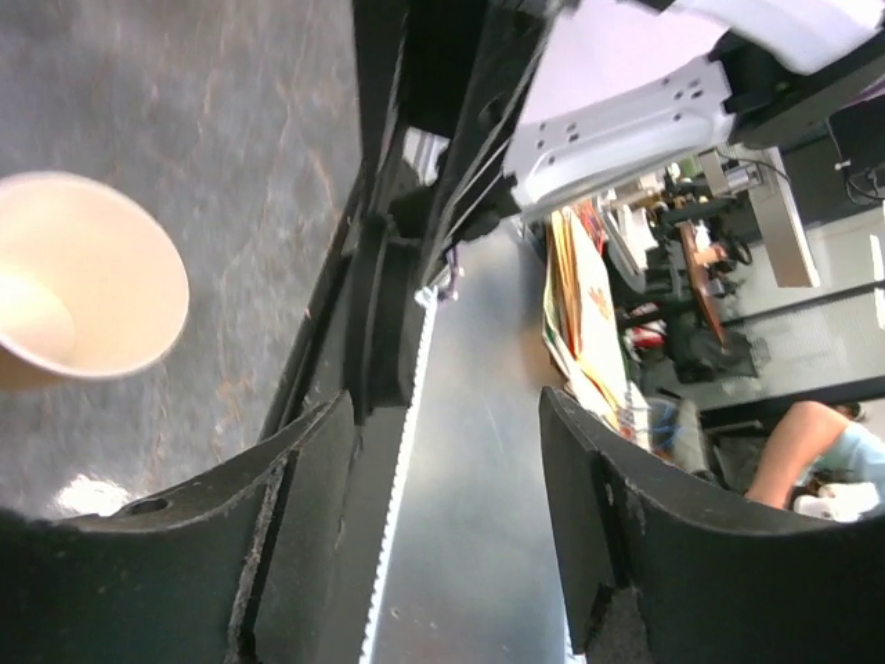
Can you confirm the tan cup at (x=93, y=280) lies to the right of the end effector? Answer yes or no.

No.

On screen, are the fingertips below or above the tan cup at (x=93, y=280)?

Below.

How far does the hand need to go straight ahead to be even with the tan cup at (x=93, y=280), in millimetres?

119 millimetres.

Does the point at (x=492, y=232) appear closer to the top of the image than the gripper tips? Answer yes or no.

Yes.

